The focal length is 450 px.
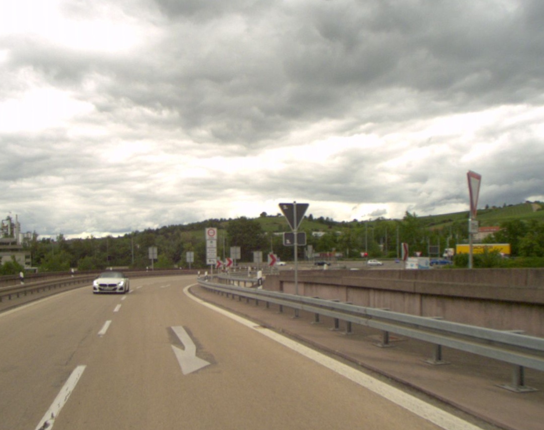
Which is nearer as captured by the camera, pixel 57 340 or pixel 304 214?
pixel 57 340

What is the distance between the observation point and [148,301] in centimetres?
2047

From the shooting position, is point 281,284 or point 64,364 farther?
point 281,284

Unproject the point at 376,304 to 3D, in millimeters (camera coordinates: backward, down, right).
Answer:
(-9982, 1924, 2086)

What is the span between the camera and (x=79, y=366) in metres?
6.83

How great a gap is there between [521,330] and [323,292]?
21.4 ft

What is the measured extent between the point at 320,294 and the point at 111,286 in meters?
15.3

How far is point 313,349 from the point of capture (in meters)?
8.23

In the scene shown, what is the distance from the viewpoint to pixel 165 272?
206ft

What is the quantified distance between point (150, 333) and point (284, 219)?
4.44 meters

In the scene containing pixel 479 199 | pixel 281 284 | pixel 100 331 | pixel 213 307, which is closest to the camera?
pixel 100 331

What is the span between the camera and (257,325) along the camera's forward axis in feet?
39.1

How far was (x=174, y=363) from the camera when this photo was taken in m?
7.19

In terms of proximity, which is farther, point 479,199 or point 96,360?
point 479,199

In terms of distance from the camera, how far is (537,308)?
19.8 feet

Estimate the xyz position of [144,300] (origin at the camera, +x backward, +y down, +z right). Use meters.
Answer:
(-21.23, 4.15, -6.33)

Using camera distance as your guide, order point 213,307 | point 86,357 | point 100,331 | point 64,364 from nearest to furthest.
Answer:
point 64,364 → point 86,357 → point 100,331 → point 213,307

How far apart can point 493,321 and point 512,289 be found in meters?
3.77

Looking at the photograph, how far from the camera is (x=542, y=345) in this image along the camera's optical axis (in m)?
6.14

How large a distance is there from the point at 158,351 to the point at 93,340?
2.07 metres

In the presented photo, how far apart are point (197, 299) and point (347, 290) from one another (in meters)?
12.4

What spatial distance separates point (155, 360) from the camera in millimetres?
7364

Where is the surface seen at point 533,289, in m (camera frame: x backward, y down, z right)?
(-9.92, 1.53, 4.97)
